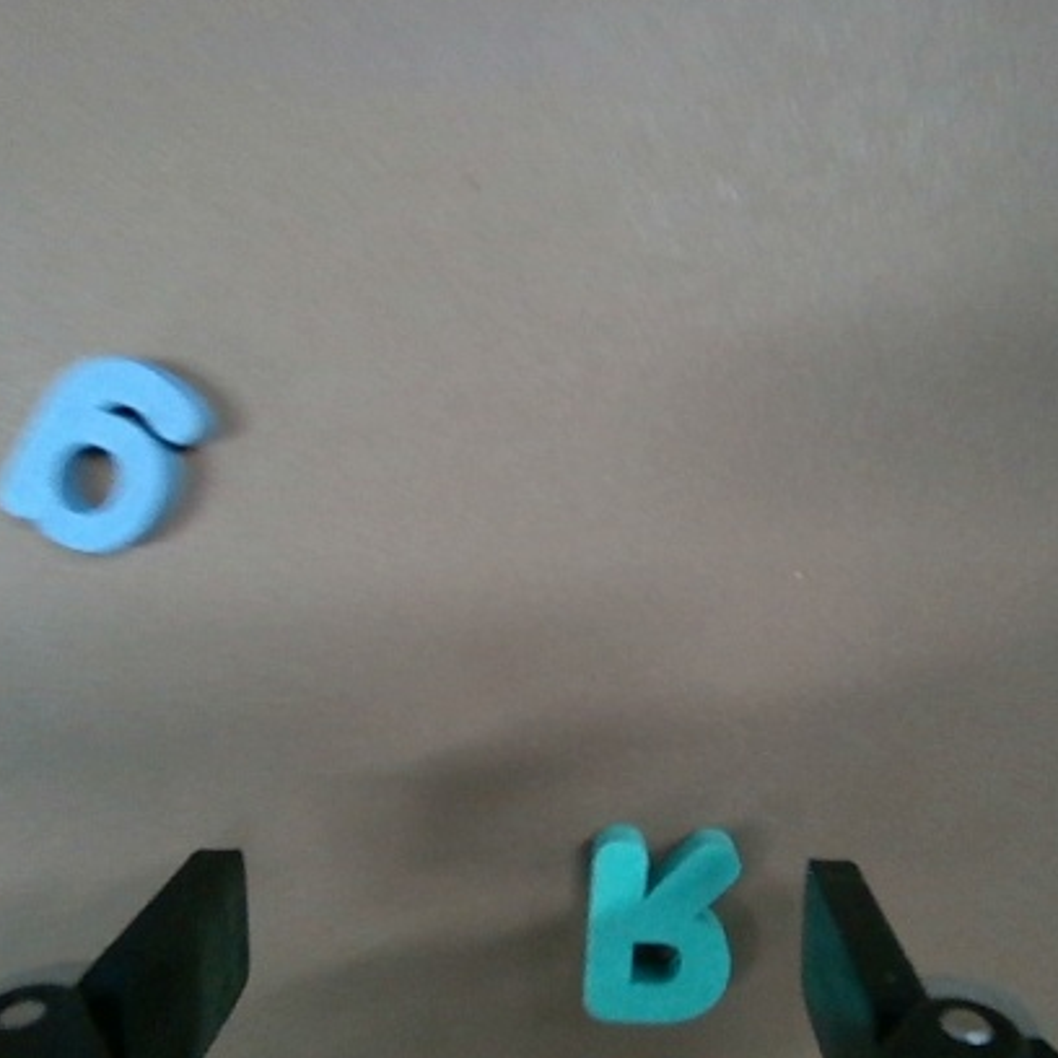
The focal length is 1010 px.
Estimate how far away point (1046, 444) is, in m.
0.172
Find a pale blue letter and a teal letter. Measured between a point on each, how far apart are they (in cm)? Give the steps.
Pale blue letter: at (99, 455), depth: about 16.7 cm
Teal letter: at (659, 927), depth: about 17.4 cm
Gap in the image plane: about 12.4 cm
Depth gap = 17.4 - 16.7 = 0.7 cm
Distance = sqrt(gap in the image plane^2 + depth gap^2) = sqrt(12.4^2 + 0.7^2) = 12.4 cm
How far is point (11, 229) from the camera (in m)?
0.162
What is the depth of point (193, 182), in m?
0.162
